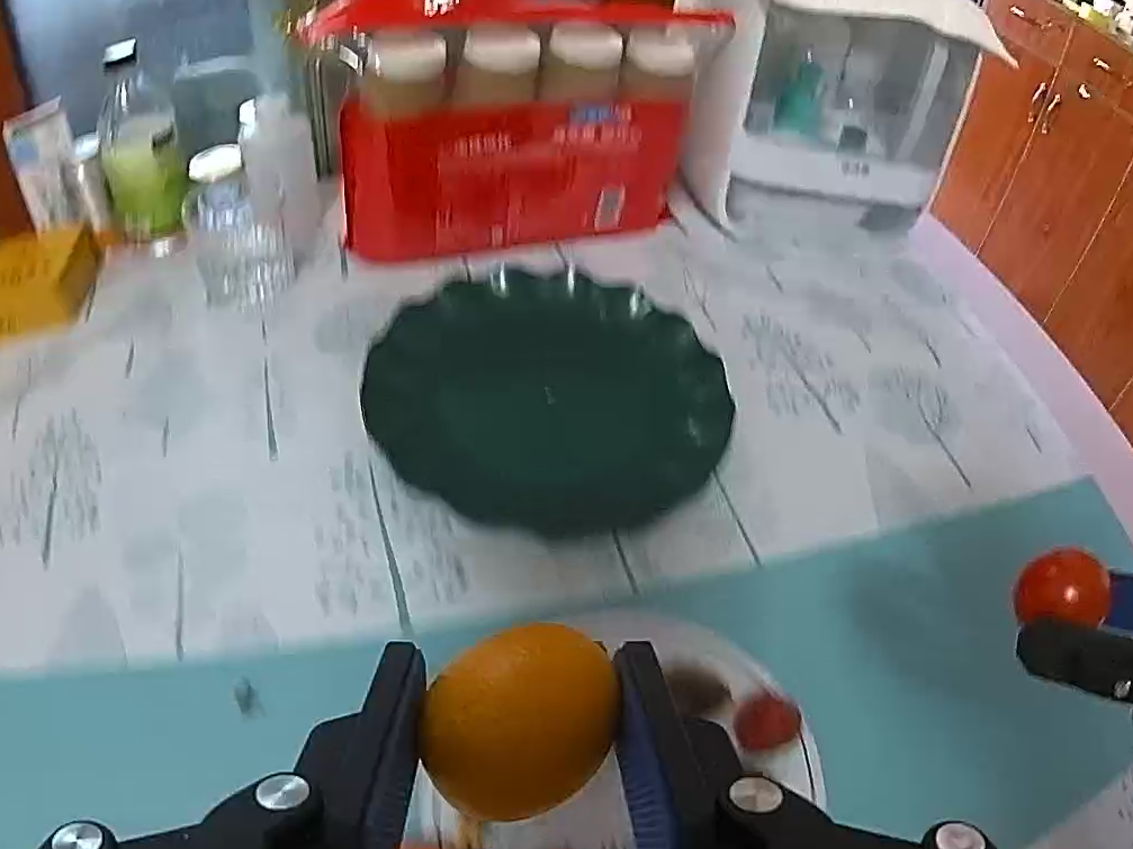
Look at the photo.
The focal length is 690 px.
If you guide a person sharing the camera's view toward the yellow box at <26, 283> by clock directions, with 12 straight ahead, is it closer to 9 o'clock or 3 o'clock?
9 o'clock
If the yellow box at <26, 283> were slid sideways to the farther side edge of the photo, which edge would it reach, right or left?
right
